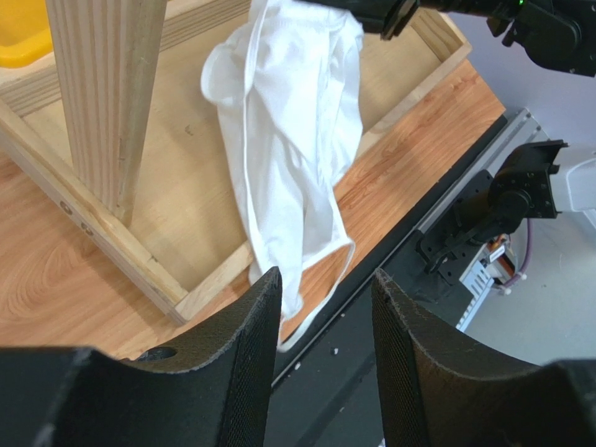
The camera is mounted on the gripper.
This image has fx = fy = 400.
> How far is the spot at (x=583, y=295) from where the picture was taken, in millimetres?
The depth is 593 millimeters.
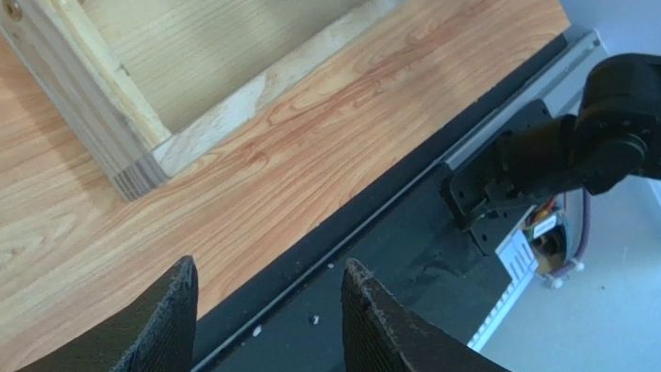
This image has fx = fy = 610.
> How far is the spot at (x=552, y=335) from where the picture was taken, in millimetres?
The depth is 537 millimeters.
